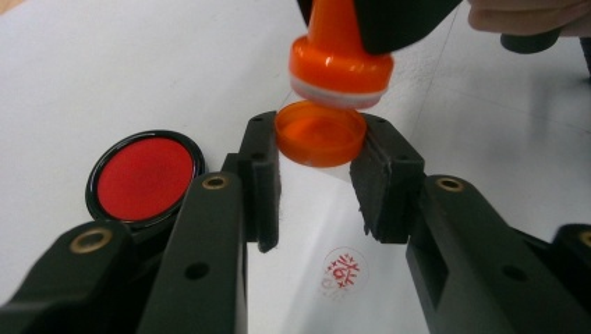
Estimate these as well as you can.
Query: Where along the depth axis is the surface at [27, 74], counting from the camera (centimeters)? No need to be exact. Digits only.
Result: 24
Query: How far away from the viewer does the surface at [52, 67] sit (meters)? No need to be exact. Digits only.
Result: 0.25
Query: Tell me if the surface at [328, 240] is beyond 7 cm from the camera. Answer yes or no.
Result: yes
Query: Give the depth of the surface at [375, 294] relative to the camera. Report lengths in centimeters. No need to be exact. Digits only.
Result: 15
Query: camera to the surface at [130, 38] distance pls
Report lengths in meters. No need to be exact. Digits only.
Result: 0.26
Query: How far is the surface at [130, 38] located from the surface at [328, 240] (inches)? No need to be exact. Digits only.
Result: 10
